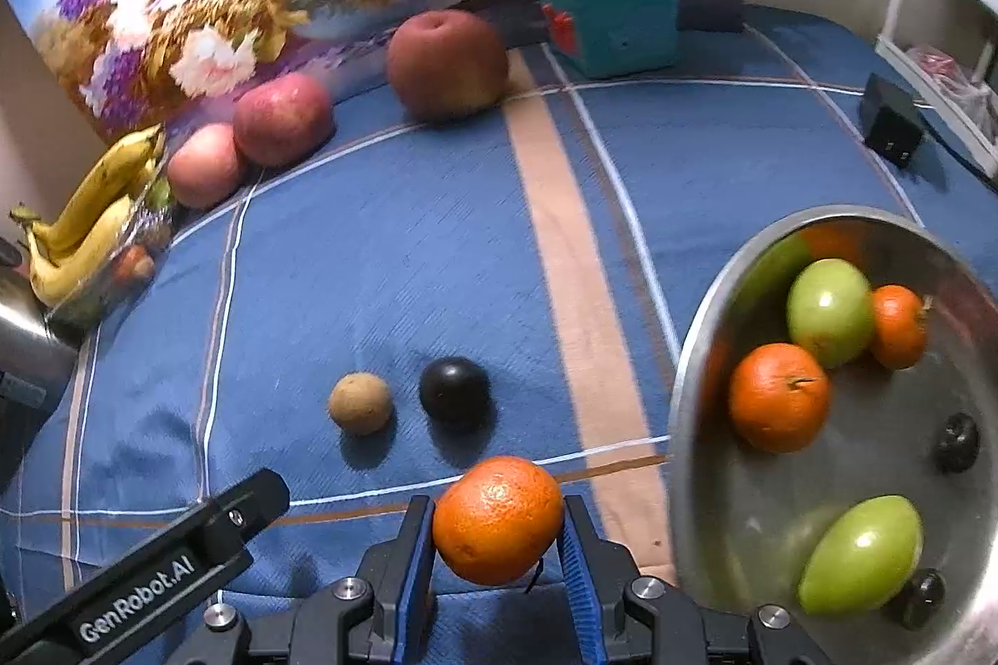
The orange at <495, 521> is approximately 3.4 centimeters in width.
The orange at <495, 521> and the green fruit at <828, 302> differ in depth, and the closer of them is the orange.
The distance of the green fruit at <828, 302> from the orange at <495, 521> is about 13.9 centimeters.
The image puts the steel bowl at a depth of 13.7 centimeters.
